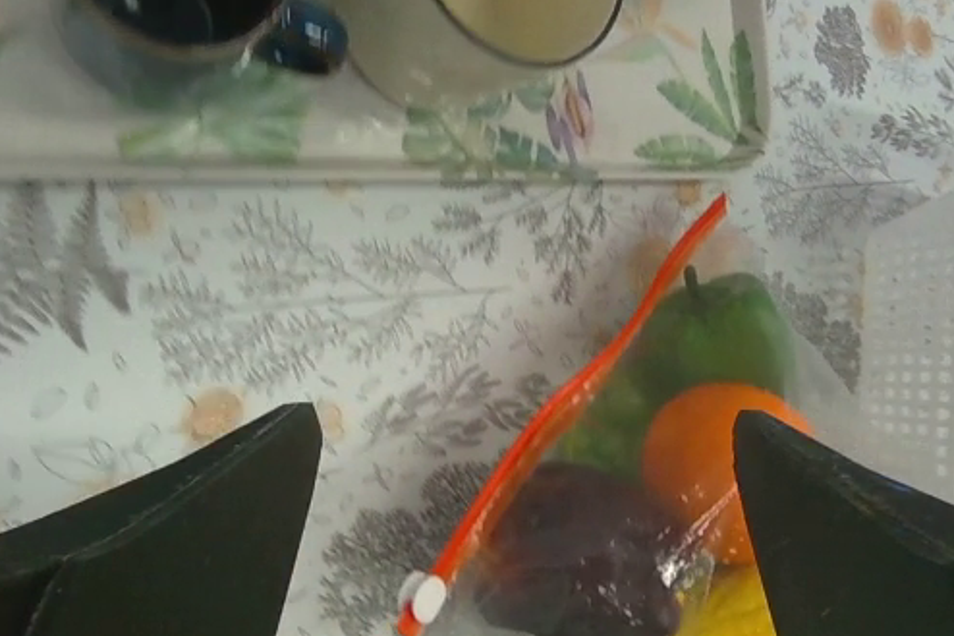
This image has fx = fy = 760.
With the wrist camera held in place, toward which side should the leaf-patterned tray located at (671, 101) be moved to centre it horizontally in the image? left
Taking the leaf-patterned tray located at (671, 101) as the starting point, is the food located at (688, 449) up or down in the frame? down
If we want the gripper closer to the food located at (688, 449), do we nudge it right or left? right
